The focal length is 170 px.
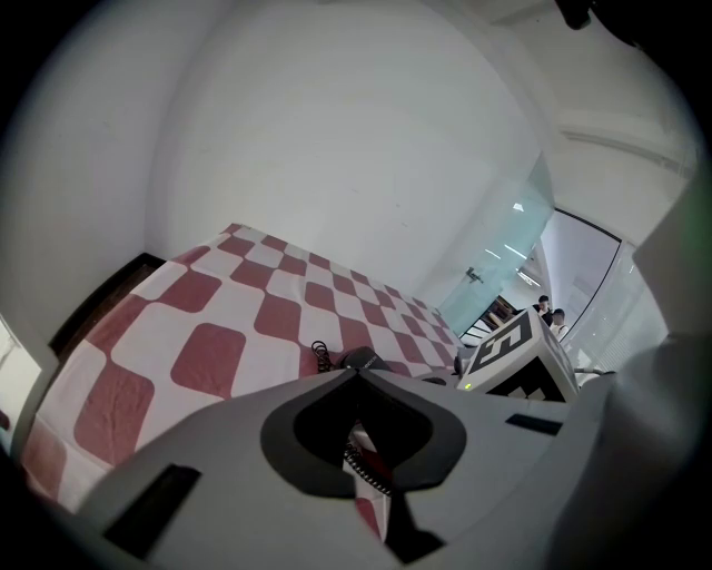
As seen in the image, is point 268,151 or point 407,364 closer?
point 407,364

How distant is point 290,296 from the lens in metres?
0.29

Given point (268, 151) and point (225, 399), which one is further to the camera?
point (268, 151)

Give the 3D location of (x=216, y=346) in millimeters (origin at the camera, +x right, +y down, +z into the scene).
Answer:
(-155, 69, 152)

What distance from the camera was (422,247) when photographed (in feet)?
3.87

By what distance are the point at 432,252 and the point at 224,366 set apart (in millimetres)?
1344

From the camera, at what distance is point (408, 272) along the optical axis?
1.27 m

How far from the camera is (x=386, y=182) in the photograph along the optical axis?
900mm

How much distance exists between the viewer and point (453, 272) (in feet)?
4.38

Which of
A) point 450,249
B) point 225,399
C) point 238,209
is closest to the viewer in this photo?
point 225,399

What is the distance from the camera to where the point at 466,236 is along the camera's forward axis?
118.7 cm

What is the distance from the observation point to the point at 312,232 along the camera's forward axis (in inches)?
38.44

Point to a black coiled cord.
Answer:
(323, 356)

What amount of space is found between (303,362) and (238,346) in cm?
8.1

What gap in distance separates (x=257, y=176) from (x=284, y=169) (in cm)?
15.4

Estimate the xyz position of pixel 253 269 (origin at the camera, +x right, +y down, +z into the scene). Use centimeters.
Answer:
(-19.5, -3.0, 29.5)

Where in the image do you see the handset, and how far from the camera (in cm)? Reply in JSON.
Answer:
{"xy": [363, 359], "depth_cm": 17.6}

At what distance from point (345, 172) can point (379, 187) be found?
0.22 meters

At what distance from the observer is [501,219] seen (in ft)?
3.76
